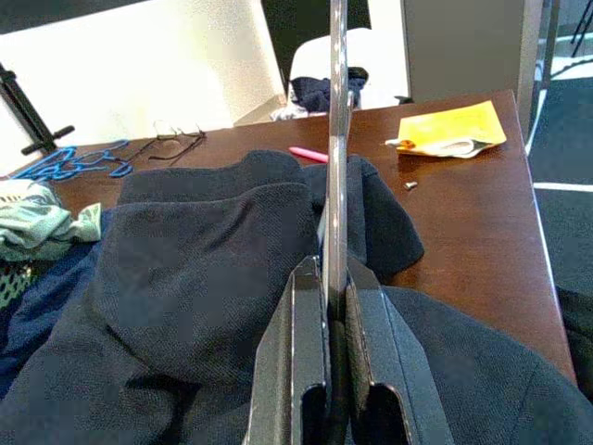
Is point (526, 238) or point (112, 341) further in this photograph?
point (526, 238)

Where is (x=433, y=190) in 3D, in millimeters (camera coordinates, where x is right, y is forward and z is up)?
(131, 361, 29)

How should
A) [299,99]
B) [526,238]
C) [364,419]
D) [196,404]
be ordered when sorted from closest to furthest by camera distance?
[364,419], [196,404], [526,238], [299,99]

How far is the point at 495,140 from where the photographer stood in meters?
0.389

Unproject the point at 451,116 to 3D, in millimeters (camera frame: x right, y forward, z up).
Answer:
(192, 463, 129)

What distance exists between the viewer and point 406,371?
0.224ft

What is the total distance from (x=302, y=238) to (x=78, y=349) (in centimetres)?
11.4

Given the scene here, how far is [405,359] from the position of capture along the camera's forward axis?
0.233 ft

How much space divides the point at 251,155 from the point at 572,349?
0.209 m

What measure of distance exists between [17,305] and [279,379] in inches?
14.90

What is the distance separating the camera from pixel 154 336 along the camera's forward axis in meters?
0.145

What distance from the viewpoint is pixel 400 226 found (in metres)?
0.273

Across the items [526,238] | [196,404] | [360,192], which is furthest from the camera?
[526,238]

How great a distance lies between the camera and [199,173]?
0.180 m

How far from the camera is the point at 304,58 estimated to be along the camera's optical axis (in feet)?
3.468

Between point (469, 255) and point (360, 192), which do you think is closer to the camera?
point (360, 192)

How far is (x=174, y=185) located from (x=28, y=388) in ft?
0.344

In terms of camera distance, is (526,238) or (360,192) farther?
(526,238)

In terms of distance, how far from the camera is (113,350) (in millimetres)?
161

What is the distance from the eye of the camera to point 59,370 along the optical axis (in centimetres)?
16.1

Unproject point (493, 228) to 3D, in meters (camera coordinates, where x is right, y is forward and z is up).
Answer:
(0.156, 0.297, -0.006)

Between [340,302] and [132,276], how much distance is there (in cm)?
11.2

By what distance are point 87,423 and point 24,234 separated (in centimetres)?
23.6
